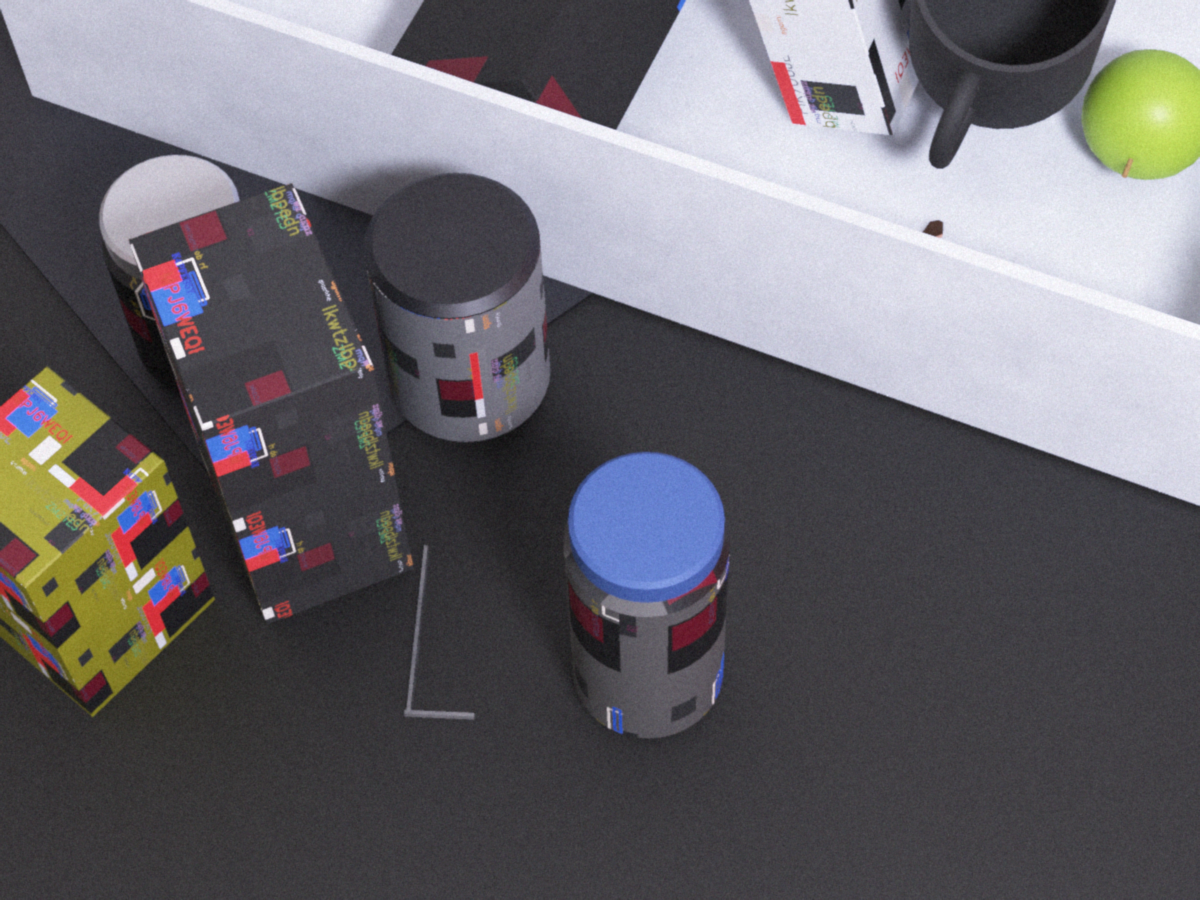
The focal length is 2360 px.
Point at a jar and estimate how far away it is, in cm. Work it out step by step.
Pixel: (647, 593)
Endpoints: (567, 595), (726, 595)
Apparent span = 726 - 567 = 159 px
Real span ~ 6.1 cm
Depth = focal length * real span / apparent span = 2360 * 6.1 / 159 = 90.5 cm
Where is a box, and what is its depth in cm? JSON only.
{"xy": [89, 544], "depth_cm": 91.5}
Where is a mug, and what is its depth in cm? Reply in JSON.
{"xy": [1004, 44], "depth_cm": 110.4}
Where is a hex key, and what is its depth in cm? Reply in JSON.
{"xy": [415, 652], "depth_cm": 101.1}
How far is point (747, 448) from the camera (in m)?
1.061
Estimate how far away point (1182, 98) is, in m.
1.075
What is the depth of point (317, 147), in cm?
109.6
